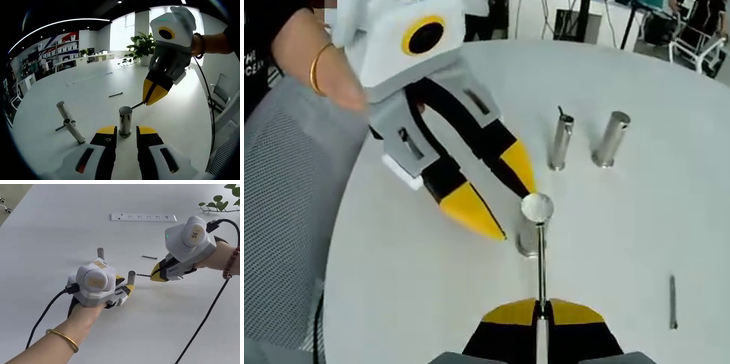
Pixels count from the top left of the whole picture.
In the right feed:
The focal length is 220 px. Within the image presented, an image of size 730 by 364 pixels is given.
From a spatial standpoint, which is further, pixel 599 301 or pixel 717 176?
pixel 717 176

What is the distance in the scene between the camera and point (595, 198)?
7.96 inches

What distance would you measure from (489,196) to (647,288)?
173mm

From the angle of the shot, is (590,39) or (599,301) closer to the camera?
(599,301)

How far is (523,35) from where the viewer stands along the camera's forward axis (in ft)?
5.470

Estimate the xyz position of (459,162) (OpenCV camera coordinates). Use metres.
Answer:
(-0.031, -0.022, 0.247)

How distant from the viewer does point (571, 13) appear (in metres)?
1.638

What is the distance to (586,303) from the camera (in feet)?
0.482

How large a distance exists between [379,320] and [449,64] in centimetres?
21.8

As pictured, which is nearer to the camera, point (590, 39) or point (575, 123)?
point (575, 123)

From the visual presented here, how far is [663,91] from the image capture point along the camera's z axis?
0.328m

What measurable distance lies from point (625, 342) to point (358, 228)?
275 millimetres

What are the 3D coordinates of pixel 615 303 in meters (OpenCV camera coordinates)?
(0.101, 0.100, 0.141)

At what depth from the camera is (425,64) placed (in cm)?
13.2

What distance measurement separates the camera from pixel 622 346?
118 millimetres

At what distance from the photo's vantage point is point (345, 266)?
18.7 centimetres

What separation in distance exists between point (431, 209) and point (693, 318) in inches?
11.09

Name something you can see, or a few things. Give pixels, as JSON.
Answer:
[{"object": "thin wire cotter pin", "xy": [541, 260]}]
